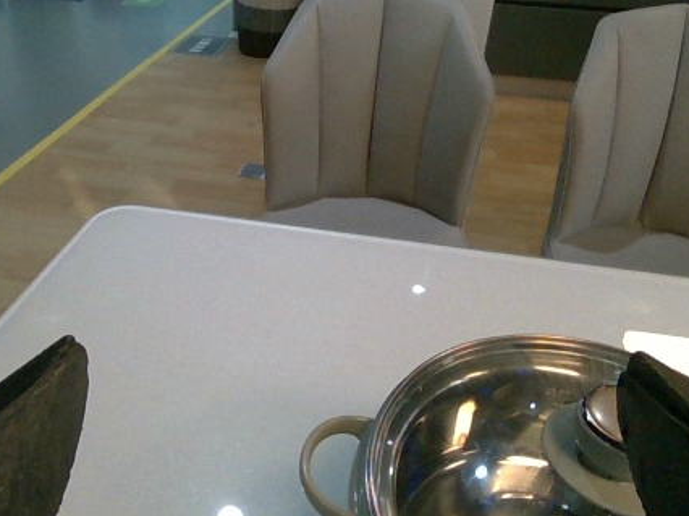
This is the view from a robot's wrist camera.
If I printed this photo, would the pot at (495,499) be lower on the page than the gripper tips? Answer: Yes.
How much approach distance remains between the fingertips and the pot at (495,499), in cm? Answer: Still 20 cm.
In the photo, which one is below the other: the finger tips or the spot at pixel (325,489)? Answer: In the photo, the spot at pixel (325,489) is below the finger tips.
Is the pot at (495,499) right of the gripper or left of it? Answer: Hmm, right.
